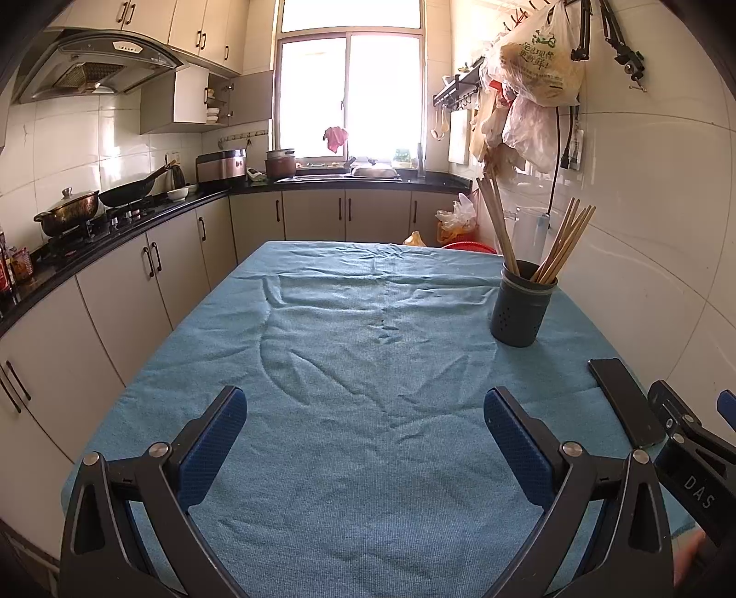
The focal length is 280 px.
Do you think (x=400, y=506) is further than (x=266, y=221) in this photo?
No

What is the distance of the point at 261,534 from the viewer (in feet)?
0.462

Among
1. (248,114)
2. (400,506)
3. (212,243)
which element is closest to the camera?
(400,506)

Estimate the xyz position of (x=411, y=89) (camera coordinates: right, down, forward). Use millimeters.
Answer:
(339, -1604, 1622)

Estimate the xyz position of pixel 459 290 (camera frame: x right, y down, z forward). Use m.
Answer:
(0.167, -0.028, 0.485)

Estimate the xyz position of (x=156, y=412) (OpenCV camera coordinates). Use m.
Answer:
(-0.219, 0.111, 0.220)

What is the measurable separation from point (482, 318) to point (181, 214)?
130.7cm

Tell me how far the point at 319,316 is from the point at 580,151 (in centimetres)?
74.9

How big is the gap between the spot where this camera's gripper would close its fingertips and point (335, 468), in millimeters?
123

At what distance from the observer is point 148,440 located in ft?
0.622

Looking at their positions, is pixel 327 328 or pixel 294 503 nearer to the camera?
pixel 294 503

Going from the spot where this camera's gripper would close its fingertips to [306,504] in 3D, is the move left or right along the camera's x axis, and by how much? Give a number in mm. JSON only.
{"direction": "left", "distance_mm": 44}

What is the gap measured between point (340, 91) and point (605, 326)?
2.178m

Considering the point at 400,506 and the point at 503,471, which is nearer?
the point at 400,506

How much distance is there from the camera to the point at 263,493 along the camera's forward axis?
0.173 metres

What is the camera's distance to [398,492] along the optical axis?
0.603 ft

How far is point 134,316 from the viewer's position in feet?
2.658

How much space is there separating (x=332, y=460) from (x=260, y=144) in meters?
2.220

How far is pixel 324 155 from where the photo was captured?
192.6cm

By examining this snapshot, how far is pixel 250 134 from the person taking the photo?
5.715 ft

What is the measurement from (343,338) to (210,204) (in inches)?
54.37

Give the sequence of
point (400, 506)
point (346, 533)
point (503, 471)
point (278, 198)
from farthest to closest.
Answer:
point (278, 198) → point (503, 471) → point (400, 506) → point (346, 533)

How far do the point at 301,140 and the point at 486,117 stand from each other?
148.4cm

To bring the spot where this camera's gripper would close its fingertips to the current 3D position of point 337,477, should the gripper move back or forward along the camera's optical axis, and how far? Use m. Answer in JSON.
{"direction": "forward", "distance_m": 0.064}

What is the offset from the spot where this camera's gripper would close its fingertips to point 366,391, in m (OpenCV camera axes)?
(0.001, 0.052, 0.152)

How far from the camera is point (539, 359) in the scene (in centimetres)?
32.6

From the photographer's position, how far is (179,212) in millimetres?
1044
